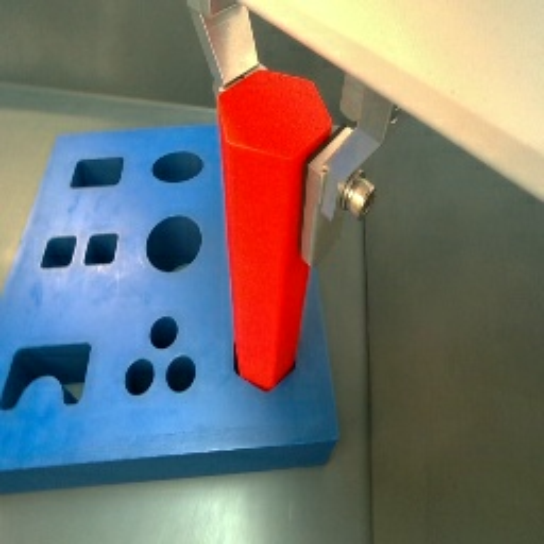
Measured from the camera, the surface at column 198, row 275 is 0.249 meters away.
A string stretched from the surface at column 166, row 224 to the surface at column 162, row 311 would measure 0.066 meters.
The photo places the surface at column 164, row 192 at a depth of 0.287 meters.
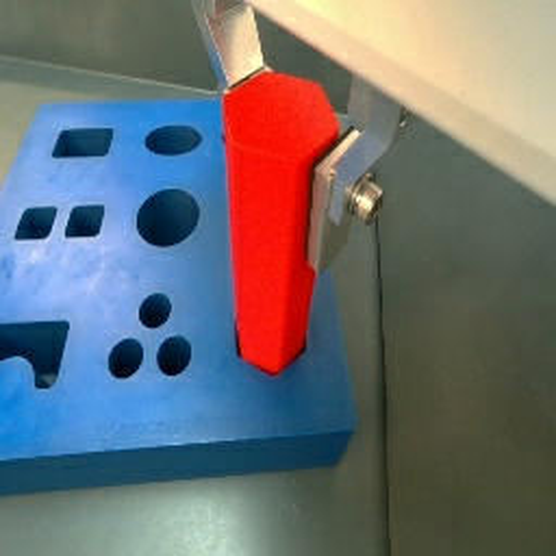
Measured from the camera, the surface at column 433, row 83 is 0.070 meters away.
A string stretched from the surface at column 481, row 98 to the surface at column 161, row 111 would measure 0.282 meters.
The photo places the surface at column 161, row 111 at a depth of 0.297 meters.
